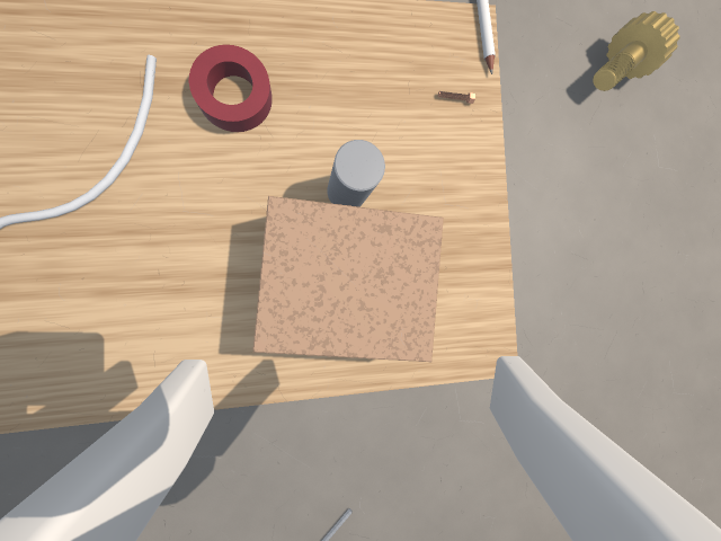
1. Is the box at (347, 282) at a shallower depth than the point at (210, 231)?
Yes
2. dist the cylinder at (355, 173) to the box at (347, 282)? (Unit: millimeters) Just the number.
68
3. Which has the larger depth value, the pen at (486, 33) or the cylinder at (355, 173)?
pen
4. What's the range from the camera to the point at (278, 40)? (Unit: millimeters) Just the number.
279
